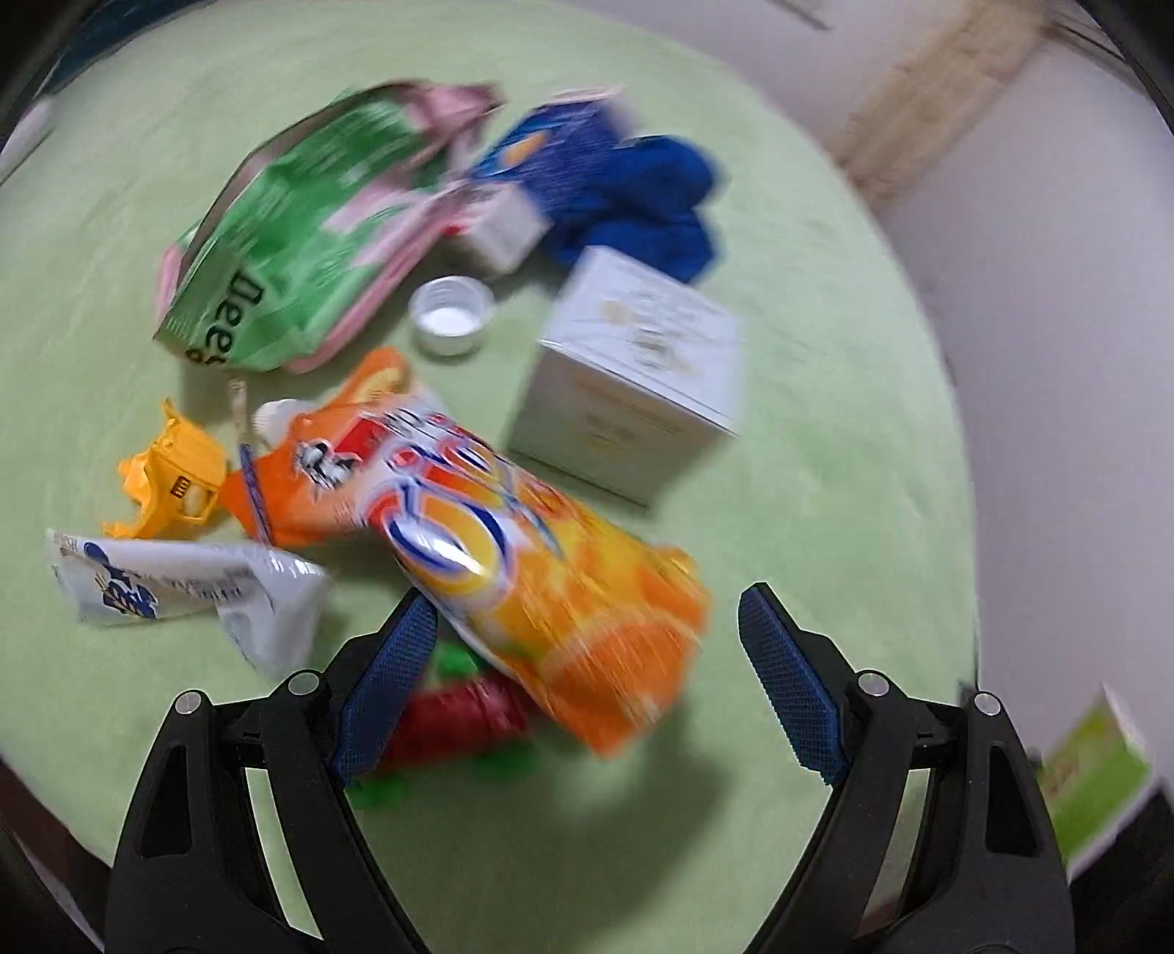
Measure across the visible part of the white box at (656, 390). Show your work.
True span ≈ 5.7 cm
Edges: (538, 340), (737, 425)
Span in the image = √((737 − 538)² + (425 − 340)²) = 216 px
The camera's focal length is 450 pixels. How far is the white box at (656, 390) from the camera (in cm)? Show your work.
Depth = focal length × true span ÷ span in the image = 450 × 5.7 ÷ 216 = 11.9 cm
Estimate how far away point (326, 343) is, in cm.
13.0
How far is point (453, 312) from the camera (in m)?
0.175
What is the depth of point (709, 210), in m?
0.307
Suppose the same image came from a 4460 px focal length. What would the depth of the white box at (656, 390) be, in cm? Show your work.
Depth = focal length × true span ÷ span in the image = 4460 × 5.7 ÷ 216 = 117.7 cm
